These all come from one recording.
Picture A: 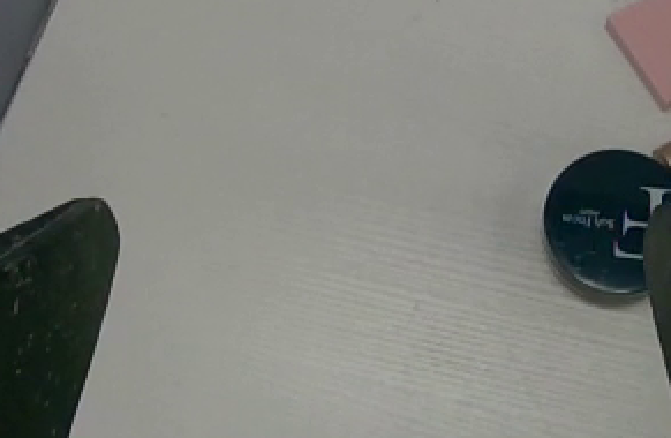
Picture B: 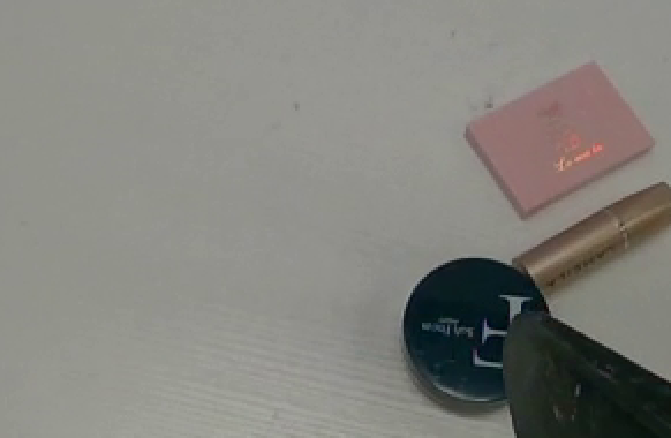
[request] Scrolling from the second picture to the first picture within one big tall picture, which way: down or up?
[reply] down
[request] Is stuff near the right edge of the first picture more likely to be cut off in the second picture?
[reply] no
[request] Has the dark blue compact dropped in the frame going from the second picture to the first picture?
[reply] no
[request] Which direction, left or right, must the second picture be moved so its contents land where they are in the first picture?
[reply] right
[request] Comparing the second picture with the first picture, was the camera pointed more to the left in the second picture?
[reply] no
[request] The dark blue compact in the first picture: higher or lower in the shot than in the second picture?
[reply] higher
